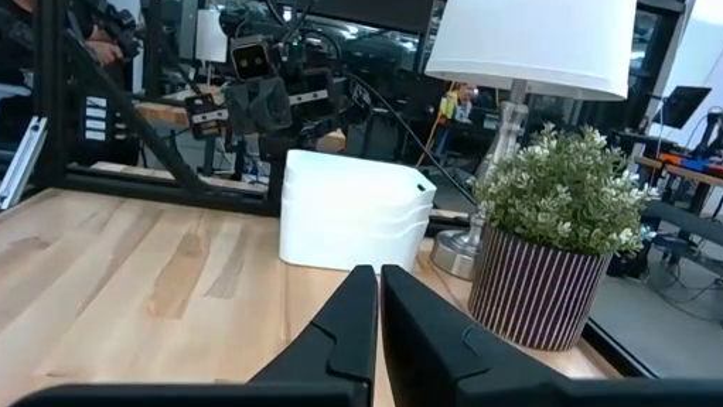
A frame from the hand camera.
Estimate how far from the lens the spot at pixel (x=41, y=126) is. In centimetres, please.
64.2 centimetres.
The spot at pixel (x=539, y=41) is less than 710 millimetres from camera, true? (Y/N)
Y.
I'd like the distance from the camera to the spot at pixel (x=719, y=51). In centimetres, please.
410.0 centimetres.
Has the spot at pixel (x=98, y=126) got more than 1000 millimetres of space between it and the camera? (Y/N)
N.
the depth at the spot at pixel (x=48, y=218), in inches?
22.9 inches.
